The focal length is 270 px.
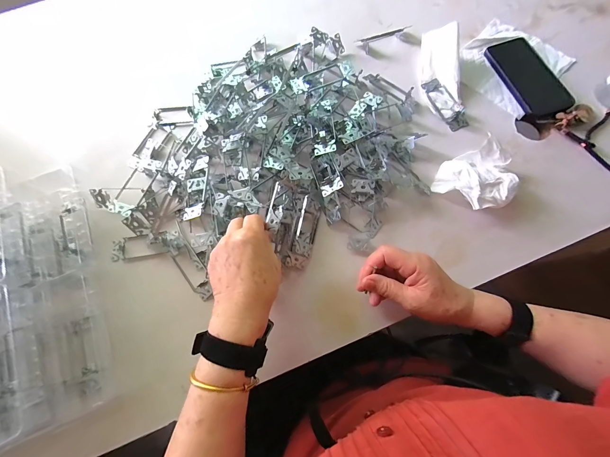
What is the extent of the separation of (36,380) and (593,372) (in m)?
0.597

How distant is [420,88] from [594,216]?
0.332 m

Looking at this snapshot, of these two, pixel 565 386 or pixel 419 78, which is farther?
pixel 419 78

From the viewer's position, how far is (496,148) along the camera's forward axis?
395 mm

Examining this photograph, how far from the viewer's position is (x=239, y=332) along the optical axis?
0.259 metres

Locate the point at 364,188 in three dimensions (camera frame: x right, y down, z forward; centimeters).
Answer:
(8.9, -6.0, 39.9)

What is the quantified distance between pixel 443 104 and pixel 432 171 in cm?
13.4

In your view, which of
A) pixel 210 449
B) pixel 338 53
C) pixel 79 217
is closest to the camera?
pixel 210 449

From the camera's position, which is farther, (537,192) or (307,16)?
(307,16)

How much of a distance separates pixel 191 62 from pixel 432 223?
601 millimetres

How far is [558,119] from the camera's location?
0.429 meters

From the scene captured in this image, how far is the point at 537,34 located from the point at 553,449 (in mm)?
672

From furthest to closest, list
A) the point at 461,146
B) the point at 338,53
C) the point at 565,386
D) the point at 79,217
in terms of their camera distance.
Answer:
1. the point at 338,53
2. the point at 461,146
3. the point at 79,217
4. the point at 565,386

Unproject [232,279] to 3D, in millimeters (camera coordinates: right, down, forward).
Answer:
(-76, 53, 278)

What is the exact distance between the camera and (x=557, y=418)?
0.189 m

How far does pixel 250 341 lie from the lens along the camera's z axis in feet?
0.859

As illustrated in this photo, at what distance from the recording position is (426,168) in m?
0.426

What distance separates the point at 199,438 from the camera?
233mm

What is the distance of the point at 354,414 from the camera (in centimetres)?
32.7

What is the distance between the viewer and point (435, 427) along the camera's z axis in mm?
221

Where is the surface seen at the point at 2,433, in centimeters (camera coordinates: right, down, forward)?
(-33.0, 22.4, 29.2)

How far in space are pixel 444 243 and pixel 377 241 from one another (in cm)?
10.1

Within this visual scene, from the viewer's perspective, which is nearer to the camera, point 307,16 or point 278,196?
point 278,196
